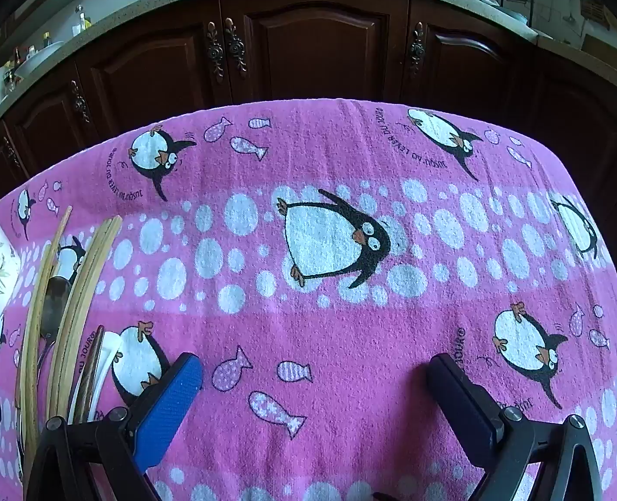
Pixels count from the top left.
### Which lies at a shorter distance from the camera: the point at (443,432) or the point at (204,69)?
point at (443,432)

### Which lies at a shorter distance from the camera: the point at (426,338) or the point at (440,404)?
point at (440,404)

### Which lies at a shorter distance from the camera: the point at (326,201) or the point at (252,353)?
point at (252,353)

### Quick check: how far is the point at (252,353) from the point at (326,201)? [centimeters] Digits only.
8.3

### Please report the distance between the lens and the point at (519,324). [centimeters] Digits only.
10.0

